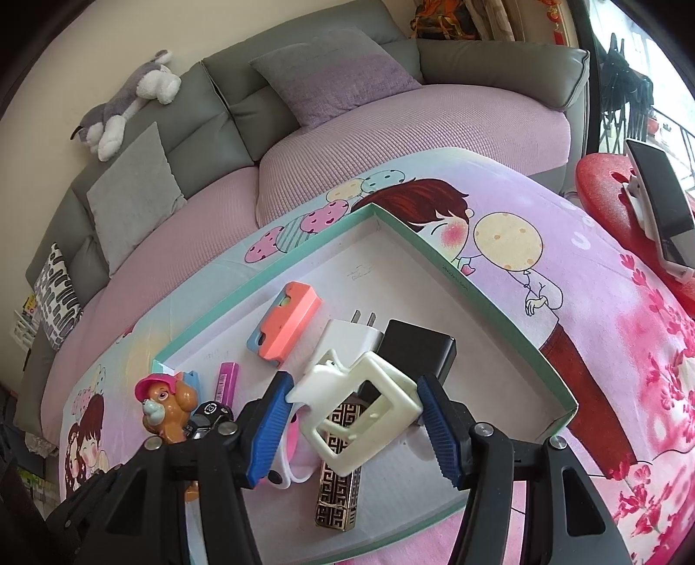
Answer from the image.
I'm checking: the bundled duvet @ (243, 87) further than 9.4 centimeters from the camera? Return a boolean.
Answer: no bundled duvet in this image
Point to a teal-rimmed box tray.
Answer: (486, 304)
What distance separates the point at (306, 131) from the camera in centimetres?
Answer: 61.8
